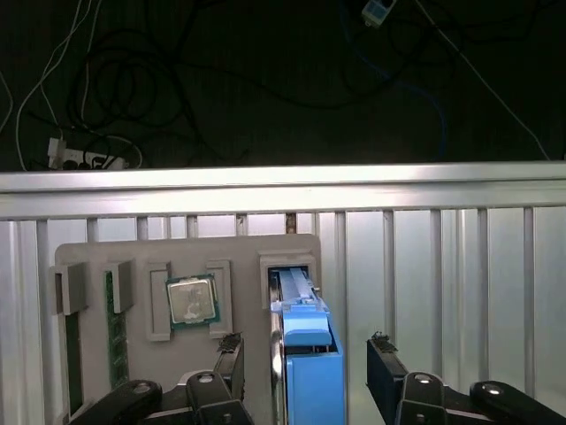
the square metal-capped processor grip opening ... 35 millimeters
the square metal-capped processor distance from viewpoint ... 262 millimeters
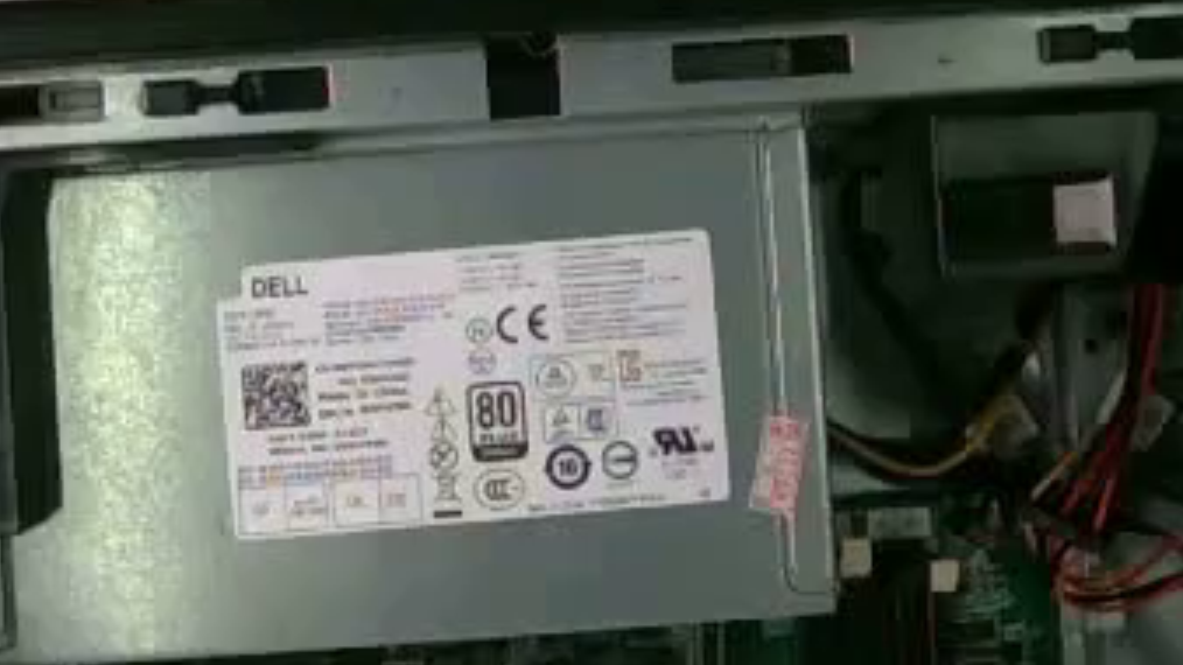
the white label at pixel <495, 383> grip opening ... 42 millimeters
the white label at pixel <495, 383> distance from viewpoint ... 215 millimeters
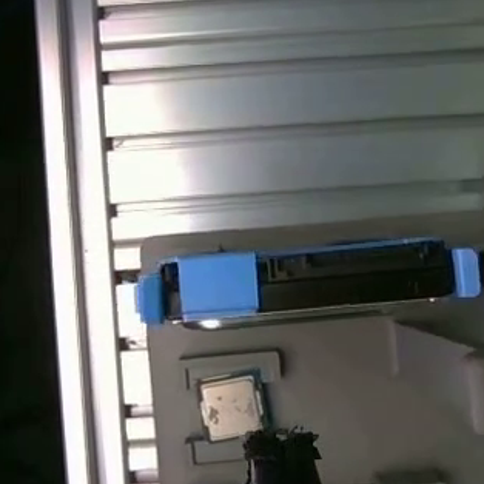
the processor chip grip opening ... 35 millimeters
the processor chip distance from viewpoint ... 341 millimeters
